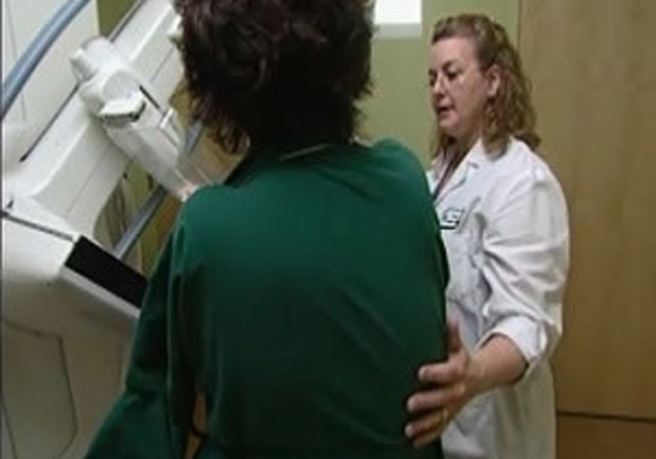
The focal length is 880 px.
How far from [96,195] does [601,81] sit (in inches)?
67.0

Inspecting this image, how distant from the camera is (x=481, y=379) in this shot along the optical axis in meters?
1.19

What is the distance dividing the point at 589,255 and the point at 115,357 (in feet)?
5.48

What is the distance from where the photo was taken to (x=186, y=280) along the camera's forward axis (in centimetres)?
93

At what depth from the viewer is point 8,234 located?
106cm

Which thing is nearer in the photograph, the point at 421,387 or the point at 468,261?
the point at 421,387

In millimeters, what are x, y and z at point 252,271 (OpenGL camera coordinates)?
(-80, -45, -927)

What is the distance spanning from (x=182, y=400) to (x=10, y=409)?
0.41m

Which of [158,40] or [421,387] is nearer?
[421,387]

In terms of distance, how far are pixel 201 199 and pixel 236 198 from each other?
0.12 ft

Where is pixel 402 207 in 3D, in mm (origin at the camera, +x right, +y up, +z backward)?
(87, 26, -1018)

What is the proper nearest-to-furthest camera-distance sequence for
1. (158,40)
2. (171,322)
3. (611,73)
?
(171,322) < (158,40) < (611,73)

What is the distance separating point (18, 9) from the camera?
123 cm

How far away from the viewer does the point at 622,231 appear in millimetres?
2617

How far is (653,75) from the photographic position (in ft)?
8.21

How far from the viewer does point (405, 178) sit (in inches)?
40.8

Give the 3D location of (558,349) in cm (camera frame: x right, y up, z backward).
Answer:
(72, -37, -272)

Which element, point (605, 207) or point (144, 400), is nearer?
point (144, 400)

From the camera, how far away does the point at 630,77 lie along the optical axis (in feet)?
8.24

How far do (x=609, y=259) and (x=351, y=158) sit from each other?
184 centimetres

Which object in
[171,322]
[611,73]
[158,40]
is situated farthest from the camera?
[611,73]

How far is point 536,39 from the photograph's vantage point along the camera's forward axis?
2537mm

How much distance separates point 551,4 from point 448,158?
95 cm
